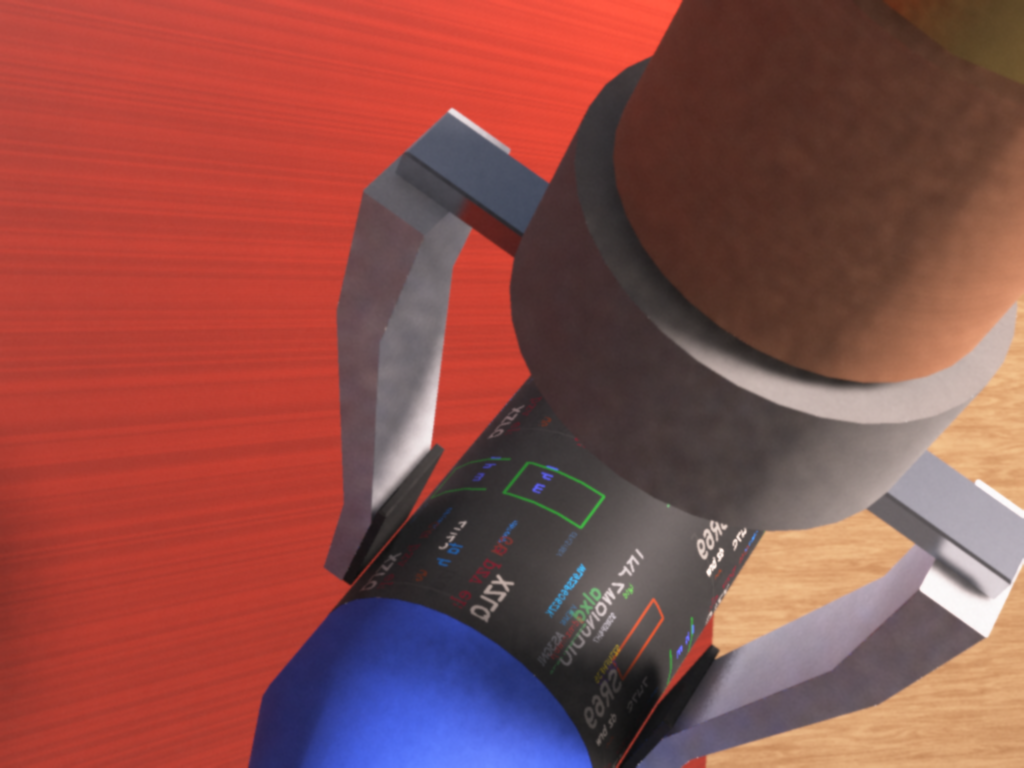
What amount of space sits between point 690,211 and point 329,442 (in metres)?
0.508

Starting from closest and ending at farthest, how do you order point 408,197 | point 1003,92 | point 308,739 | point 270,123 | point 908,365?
1. point 1003,92
2. point 908,365
3. point 408,197
4. point 308,739
5. point 270,123

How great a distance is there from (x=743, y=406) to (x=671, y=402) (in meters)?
0.011

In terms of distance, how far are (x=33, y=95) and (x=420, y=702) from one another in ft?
1.099

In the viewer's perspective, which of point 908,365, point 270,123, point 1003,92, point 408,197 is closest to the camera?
point 1003,92

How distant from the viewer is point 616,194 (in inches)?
9.98

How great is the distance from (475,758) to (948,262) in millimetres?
144

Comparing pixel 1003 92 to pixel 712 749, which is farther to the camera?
pixel 712 749

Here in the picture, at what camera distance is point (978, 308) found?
23.5 centimetres

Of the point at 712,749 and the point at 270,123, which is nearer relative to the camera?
the point at 712,749

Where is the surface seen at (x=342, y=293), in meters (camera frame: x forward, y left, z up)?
(0.308, 0.030, 0.016)

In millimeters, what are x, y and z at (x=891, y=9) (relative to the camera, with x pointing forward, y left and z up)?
(200, -44, 43)

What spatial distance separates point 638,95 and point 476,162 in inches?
1.92

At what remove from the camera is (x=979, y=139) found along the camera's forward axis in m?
0.205

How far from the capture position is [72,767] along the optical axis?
2.038 feet

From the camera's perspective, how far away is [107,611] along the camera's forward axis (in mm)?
630

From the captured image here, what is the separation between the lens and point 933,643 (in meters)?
0.283

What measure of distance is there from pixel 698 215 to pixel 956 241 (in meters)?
0.034

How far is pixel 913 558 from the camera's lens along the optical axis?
0.988 feet

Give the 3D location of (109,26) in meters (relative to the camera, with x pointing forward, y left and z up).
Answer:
(0.610, 0.140, 0.125)

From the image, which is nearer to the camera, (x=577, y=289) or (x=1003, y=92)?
(x=1003, y=92)

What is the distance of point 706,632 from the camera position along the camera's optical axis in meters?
1.048

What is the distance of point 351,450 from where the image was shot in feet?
1.104
